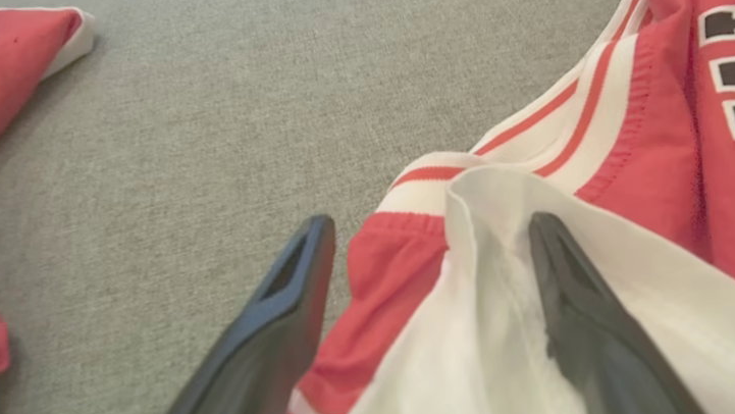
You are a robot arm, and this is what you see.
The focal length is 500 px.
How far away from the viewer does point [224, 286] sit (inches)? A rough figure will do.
I'd say 6 inches.
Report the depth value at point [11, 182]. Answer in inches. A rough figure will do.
7 inches.
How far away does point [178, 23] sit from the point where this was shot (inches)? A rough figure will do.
It's 9 inches away.
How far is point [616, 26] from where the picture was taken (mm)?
It's about 175 millimetres away.
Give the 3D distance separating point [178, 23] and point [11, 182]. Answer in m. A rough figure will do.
I get 0.10 metres.
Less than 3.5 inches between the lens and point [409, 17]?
no
